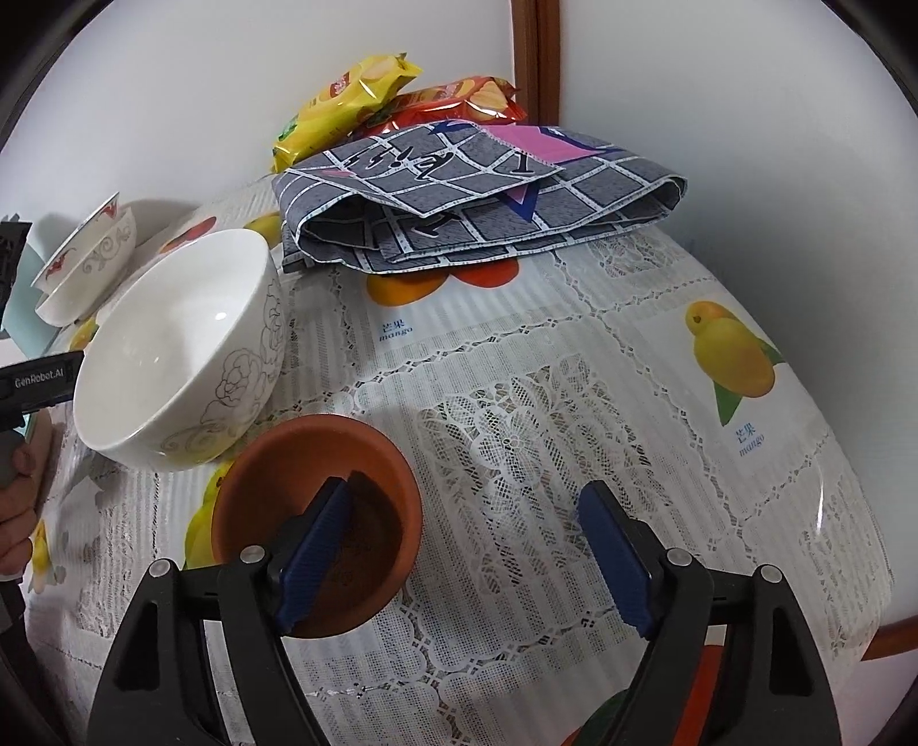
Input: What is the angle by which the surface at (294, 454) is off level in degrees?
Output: 53
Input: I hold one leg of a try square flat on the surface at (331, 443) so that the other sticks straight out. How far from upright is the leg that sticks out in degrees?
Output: 50
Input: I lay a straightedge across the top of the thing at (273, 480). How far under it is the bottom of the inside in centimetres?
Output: 2
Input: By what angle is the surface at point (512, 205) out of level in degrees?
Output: 10
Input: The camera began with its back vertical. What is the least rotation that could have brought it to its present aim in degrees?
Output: 54
